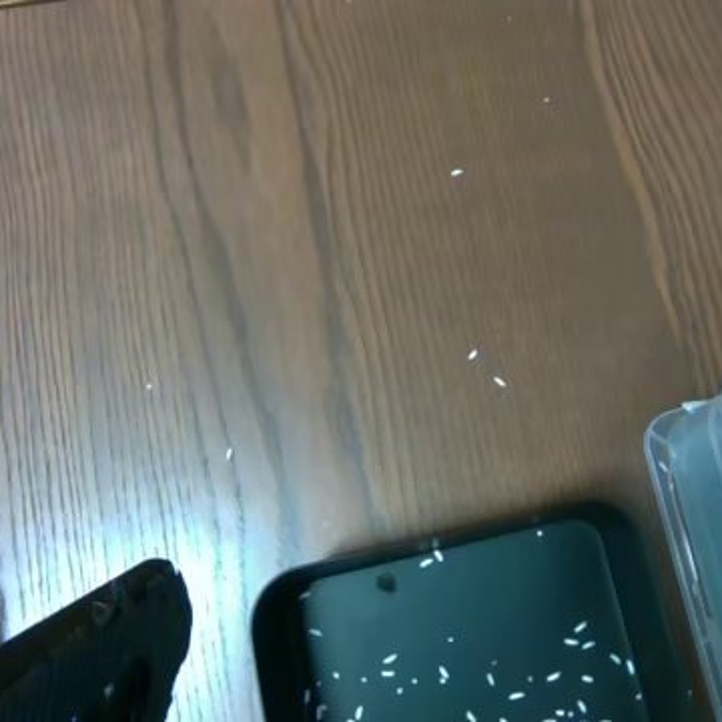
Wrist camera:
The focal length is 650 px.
What left-right and up-down translation of the end effector aligns it with the black tray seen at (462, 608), leaving depth alone? Measure in cm. -> right: 0 and down: 19
depth from camera for the black tray
Measure in cm. -> 33
